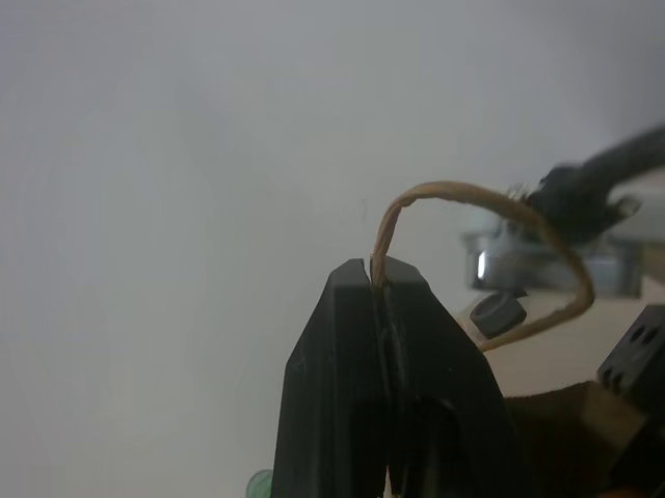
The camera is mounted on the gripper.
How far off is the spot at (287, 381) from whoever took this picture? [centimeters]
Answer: about 6.7 centimeters
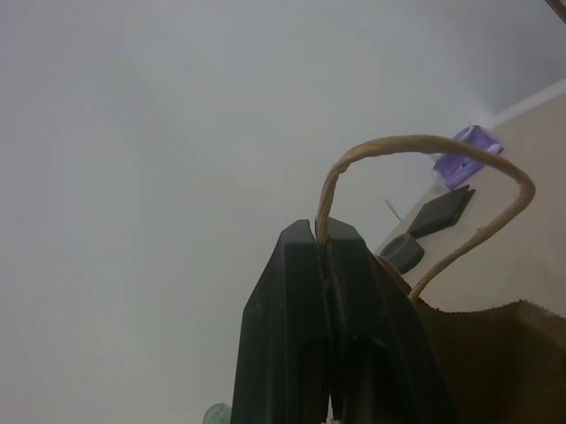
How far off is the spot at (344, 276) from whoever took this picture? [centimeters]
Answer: about 6.6 centimeters
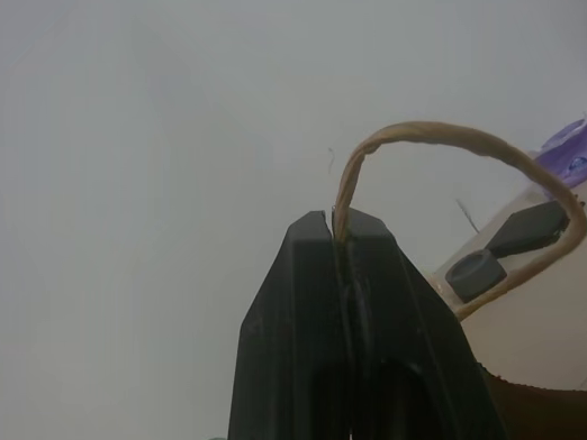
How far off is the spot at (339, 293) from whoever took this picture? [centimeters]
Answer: about 6.8 centimeters
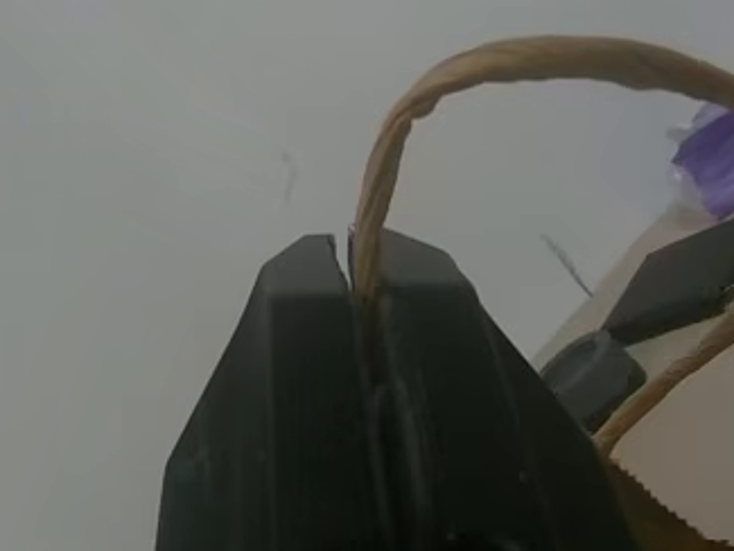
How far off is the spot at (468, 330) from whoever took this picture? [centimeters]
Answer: about 7.4 centimeters
